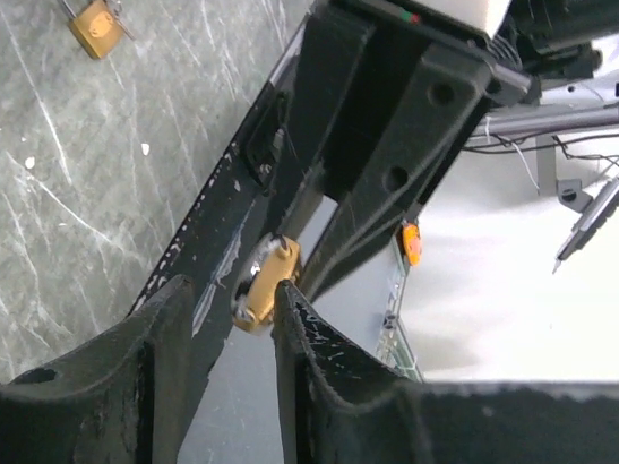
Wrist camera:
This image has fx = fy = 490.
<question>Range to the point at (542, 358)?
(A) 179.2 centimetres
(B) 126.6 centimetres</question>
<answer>(A) 179.2 centimetres</answer>
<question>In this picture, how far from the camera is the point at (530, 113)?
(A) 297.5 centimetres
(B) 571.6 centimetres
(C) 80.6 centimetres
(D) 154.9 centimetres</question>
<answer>(C) 80.6 centimetres</answer>
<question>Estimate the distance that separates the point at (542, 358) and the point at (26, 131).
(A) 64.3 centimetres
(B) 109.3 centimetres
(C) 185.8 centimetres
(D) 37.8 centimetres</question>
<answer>(C) 185.8 centimetres</answer>
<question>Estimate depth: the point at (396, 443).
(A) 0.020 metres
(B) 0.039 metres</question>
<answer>(B) 0.039 metres</answer>
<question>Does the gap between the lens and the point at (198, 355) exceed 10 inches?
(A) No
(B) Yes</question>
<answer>(B) Yes</answer>
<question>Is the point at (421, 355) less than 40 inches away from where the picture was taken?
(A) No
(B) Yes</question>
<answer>(A) No</answer>
